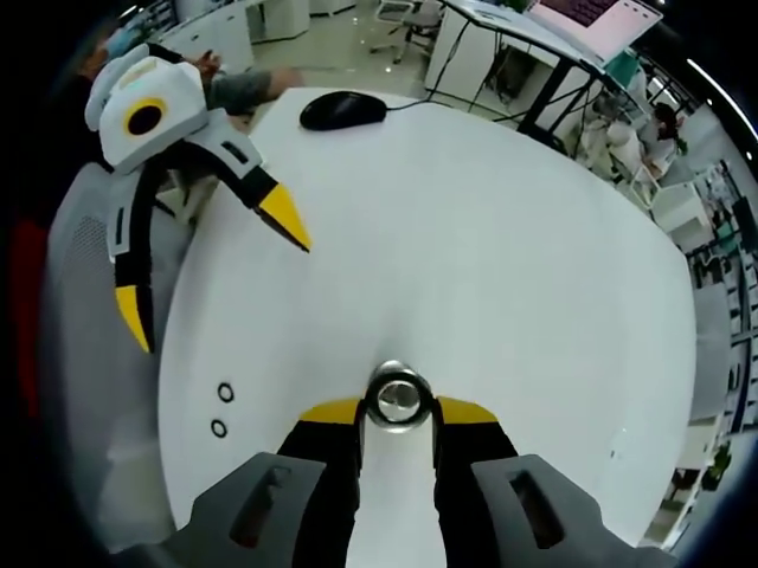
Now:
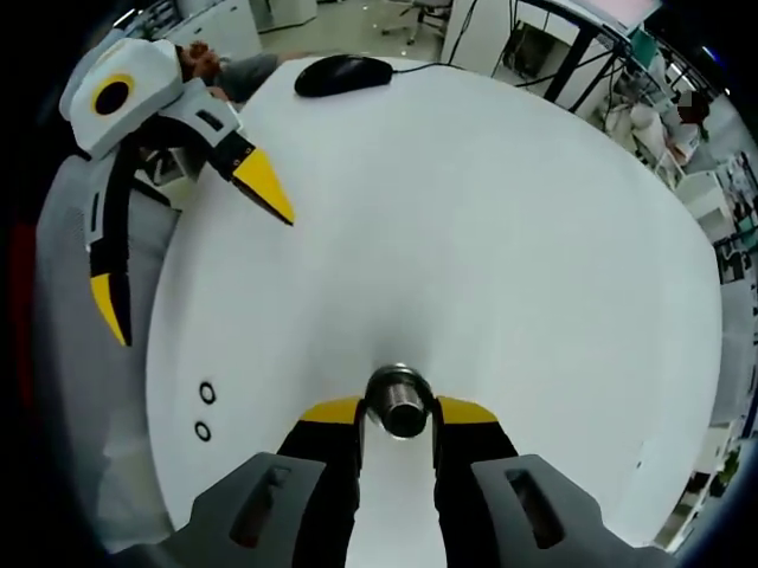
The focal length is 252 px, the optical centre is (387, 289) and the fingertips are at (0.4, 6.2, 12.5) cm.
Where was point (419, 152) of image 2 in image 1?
[410, 187]
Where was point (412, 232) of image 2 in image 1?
[405, 256]
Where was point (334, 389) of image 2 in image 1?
[335, 390]
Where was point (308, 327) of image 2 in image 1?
[317, 335]
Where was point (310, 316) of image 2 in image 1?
[319, 326]
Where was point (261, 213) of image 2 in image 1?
[279, 239]
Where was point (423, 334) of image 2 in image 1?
[418, 341]
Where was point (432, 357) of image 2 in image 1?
[426, 361]
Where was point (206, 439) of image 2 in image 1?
[222, 436]
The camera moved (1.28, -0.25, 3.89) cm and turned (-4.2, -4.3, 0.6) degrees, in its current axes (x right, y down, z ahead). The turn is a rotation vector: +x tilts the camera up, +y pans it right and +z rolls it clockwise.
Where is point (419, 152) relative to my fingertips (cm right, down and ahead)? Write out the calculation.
Same point in image 1: (410, 187)
Lens distortion: too large to triangulate
Estimated depth ~ 19.5 cm
Right of the camera ~ 2.8 cm
Down from the camera ~ -12.0 cm
Offset = (right, down, depth) - fingertips = (2.8, -12.0, 19.5) - (0.4, 6.2, 12.5) = (2.4, -18.2, 7.0) cm
Between the fingers? no
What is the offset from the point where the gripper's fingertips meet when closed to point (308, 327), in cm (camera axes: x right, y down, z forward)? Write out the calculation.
Same point in image 1: (317, 335)
Lens distortion: small
Without the rotation = (317, 335) rotated by (4.2, 4.3, -0.6) degrees = (338, 316)
Shift in x = 338 - 308 = 30 px
Pixels from centre = 338 - 387 = -49 px
Depth = (focal length * move right - pixels from centre * move ahead) / shift = (252 * 1.28 - (-49) * 3.89) / 30 = (322.56 - (-190.61)) / 30 = 513.17 / 30 = 17.1 cm
Right of the camera ~ -5.6 cm
Down from the camera ~ 2.7 cm
Offset = (right, down, depth) - fingertips = (-5.6, 2.7, 17.1) - (0.4, 6.2, 12.5) = (-6.0, -3.5, 4.6) cm
Between the fingers? no
